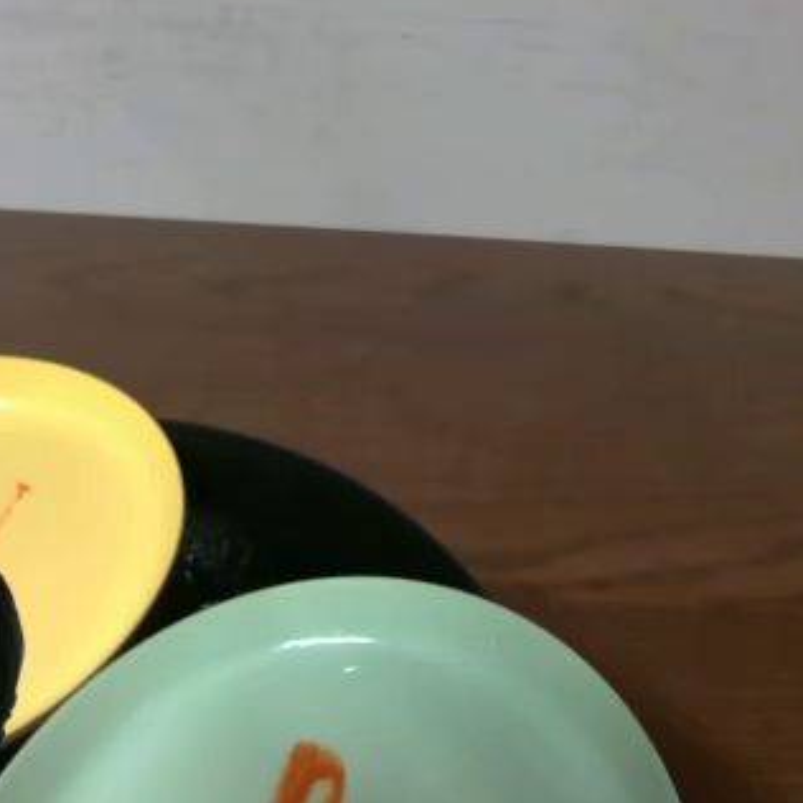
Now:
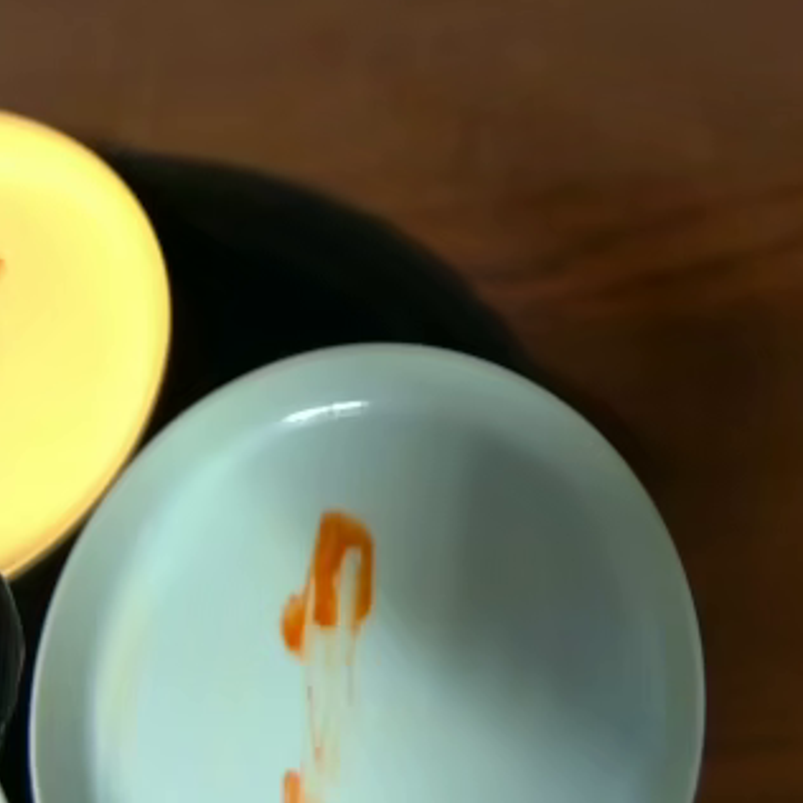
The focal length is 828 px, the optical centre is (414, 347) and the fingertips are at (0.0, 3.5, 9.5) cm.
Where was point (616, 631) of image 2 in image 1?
out of view
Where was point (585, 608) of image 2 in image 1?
out of view
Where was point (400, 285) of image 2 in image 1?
[397, 547]
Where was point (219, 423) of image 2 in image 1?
[209, 638]
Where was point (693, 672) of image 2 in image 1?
out of view
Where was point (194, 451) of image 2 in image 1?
[178, 663]
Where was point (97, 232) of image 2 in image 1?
[127, 474]
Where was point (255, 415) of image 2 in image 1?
[246, 636]
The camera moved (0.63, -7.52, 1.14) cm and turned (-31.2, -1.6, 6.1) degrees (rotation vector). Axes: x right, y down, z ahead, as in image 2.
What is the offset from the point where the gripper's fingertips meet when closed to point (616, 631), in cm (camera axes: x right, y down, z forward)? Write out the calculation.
In image 1: out of view, so can't triangulate
Depth by eye ≈ 23.1 cm
Right of the camera = (x - centre x) × depth / focal length = (616 - 414) × 23.1 / 828 = 5.6 cm
Down from the camera = (y - centre y) × depth / focal length = (631 - 347) × 23.1 / 828 = 7.9 cm
From the fingertips = (right, down, depth) - fingertips = (5.6, 7.9, 23.1) - (0.0, 3.5, 9.5) = (5.6, 4.4, 13.6) cm
Would closing now pinch that exact spot? no
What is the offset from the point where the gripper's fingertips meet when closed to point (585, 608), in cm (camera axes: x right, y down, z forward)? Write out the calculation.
In image 1: out of view, so can't triangulate
Depth by eye ≈ 23.6 cm
Right of the camera = (x - centre x) × depth / focal length = (585 - 414) × 23.6 / 828 = 4.9 cm
Down from the camera = (y - centre y) × depth / focal length = (608 - 347) × 23.6 / 828 = 7.4 cm
From the fingertips = (right, down, depth) - fingertips = (4.9, 7.4, 23.6) - (0.0, 3.5, 9.5) = (4.9, 3.9, 14.1) cm
Would closing now pinch that exact spot? no
